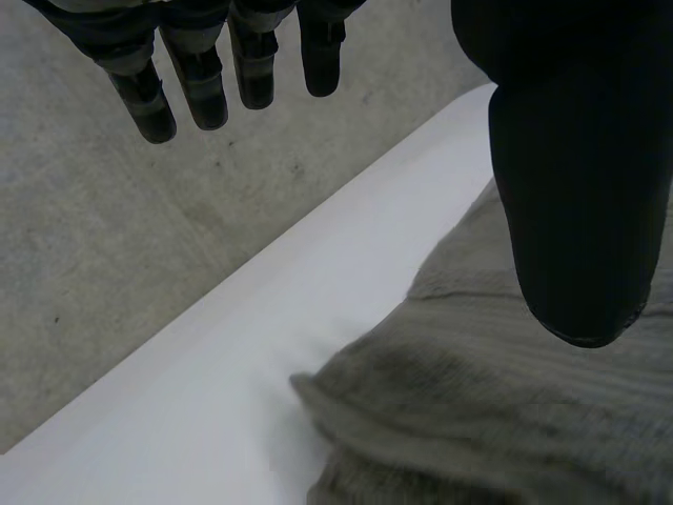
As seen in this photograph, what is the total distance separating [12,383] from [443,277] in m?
0.565

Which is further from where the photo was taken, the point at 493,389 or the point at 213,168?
the point at 213,168

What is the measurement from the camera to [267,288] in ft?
1.639

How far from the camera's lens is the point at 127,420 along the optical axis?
396mm

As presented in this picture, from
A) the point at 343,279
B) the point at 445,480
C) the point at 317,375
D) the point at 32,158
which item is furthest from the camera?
the point at 32,158

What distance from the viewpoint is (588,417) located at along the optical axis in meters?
0.162

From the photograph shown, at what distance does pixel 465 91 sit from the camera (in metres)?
0.909

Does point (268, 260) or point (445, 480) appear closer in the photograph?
point (445, 480)

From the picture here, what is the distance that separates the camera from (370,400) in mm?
236

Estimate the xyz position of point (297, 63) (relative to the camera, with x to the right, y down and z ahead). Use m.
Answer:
(-0.069, -0.329, 0.702)

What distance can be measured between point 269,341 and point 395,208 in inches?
8.73

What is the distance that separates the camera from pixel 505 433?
0.571 feet

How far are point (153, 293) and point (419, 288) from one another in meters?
0.448

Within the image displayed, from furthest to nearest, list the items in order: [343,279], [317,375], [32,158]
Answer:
[32,158], [343,279], [317,375]

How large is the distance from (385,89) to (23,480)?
2.584 feet

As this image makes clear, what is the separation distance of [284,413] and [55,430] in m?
0.388

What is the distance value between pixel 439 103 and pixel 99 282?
2.363ft

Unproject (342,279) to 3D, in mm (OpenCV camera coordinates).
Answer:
(5, 22, 400)

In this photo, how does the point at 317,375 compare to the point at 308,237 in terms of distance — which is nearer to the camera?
the point at 317,375

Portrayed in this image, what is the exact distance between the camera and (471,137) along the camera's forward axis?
57.6cm

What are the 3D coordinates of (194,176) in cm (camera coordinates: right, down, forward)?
(-21.9, -12.2, 62.9)

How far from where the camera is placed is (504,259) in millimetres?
284

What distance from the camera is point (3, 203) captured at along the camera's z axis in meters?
0.513
